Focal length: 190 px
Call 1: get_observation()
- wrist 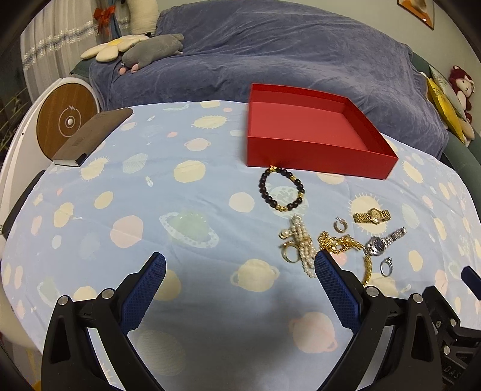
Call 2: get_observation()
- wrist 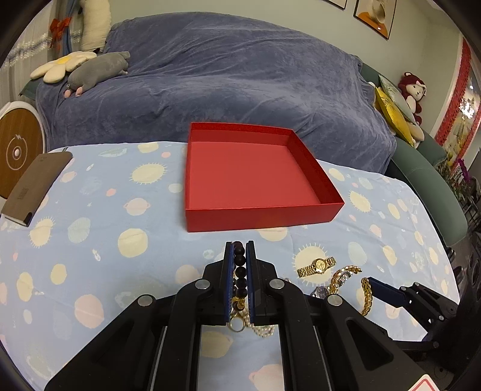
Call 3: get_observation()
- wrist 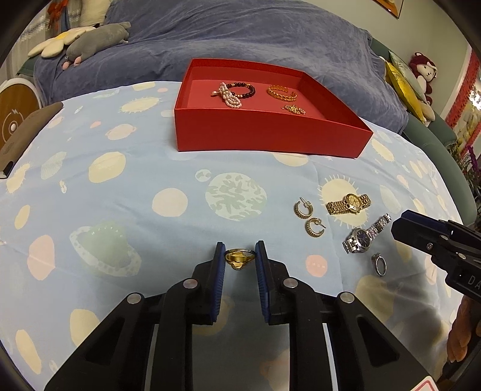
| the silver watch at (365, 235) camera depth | 6.0 inches |
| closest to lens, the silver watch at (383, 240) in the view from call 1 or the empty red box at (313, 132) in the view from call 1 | The silver watch |
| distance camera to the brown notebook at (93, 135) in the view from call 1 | 11.8 inches |
